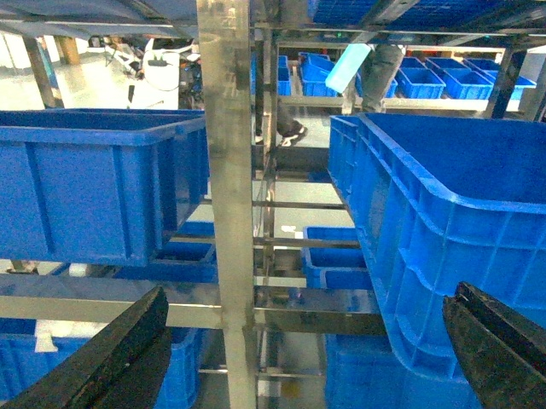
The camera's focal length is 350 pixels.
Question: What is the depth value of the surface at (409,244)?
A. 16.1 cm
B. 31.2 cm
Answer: B. 31.2 cm

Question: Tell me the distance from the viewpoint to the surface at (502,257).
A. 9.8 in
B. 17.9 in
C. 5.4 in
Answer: A. 9.8 in

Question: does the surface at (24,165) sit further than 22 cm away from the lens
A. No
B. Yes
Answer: B. Yes

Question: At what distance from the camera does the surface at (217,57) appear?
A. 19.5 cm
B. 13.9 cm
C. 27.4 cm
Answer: C. 27.4 cm

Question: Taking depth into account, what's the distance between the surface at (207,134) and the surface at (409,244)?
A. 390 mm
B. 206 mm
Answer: B. 206 mm

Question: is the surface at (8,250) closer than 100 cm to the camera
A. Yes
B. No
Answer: A. Yes

